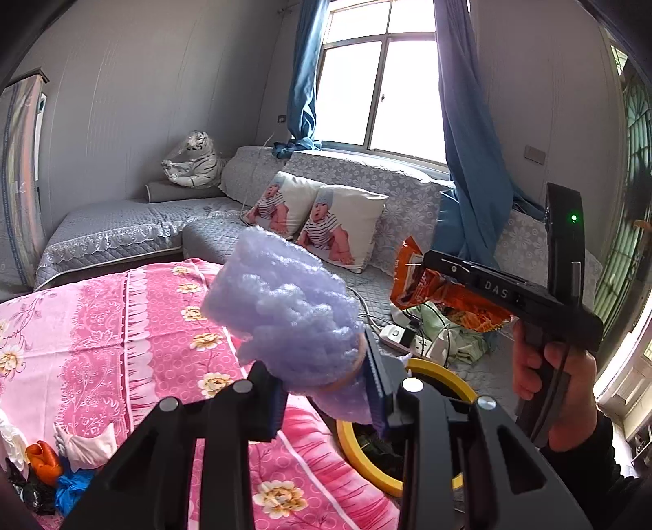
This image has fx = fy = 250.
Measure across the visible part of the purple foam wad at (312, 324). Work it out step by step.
True size: about 4.6 cm
Edges: (280, 379), (340, 278)
Size in pixels = sqrt((340 - 280)^2 + (379 - 278)^2) = 117 px
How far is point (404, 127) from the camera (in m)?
1.476
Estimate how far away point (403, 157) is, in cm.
152.2
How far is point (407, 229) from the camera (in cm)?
107.7
